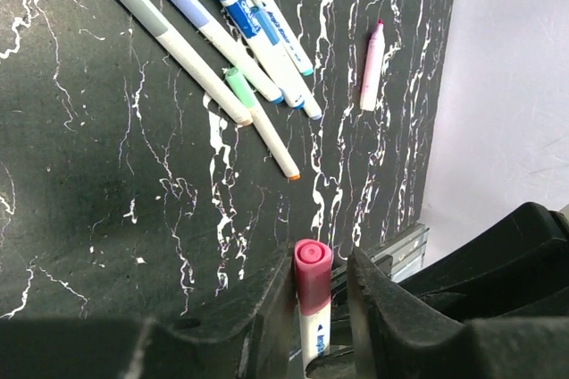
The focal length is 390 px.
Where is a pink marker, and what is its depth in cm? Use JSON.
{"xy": [312, 251], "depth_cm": 13.0}
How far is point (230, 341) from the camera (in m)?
0.058
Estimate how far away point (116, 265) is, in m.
0.240
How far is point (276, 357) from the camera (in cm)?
9.8
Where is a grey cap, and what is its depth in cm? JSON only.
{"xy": [138, 7], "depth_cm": 21.0}
